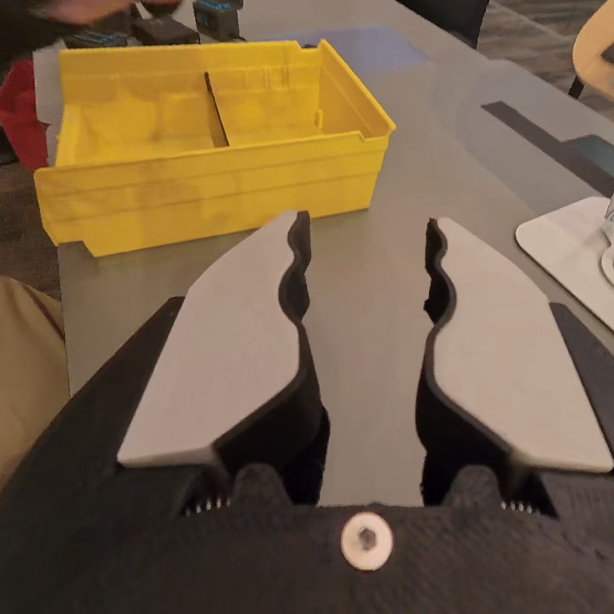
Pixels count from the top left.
Operator: Seen from the camera, which is farther off, pixel (365, 246) or pixel (358, 14)?
1: pixel (358, 14) 2: pixel (365, 246)
Robot: 1
Operator: How much distance separates the camera from pixel (205, 383)?
1: 29.8 centimeters 2: 7.8 centimeters 3: 4.0 centimeters 4: 15.2 centimeters
Robot: 2
Operator: How far is pixel (311, 173) from where the picture was taken?
1: 18.6 centimeters 2: 37.7 centimeters
Robot: 2
Operator: Find the distance between pixel (203, 453) and the camera.
1: 3.7 centimeters 2: 23.4 centimeters 3: 6.8 centimeters 4: 12.6 centimeters
Robot: 3
Operator: Roughly how much farther back than pixel (389, 449) is pixel (289, 117)?
1: 23.7 centimeters 2: 15.1 centimeters
Robot: 1
